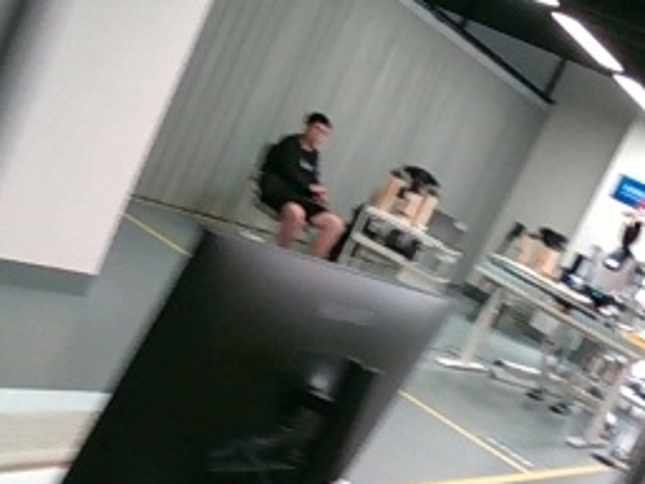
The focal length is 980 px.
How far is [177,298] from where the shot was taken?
3.111 feet

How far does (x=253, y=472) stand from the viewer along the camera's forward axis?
44.56 inches

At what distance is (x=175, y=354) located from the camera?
979 mm

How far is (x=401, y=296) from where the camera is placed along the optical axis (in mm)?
1189

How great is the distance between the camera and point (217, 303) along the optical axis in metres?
0.98

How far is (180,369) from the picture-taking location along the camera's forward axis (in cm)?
98.9

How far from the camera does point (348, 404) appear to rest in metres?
1.14

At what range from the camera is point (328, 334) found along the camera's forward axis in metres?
1.12
